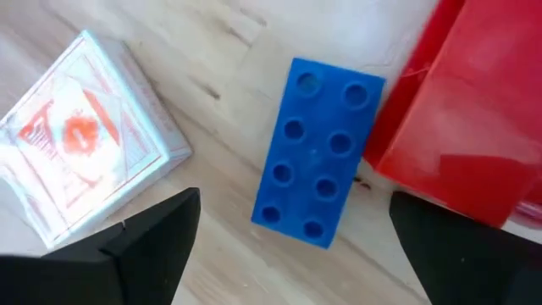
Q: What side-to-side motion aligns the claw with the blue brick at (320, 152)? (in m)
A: It comes to 0.006 m right.
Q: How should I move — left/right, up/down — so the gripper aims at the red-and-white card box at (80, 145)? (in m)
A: The move is 0.098 m left and 0.016 m up.
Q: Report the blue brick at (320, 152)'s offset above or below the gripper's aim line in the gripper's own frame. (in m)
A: 0.023 m up in the tool frame.
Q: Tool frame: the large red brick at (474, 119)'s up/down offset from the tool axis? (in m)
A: Go 0.039 m up.
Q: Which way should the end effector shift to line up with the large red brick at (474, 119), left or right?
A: Going by the photo, right.
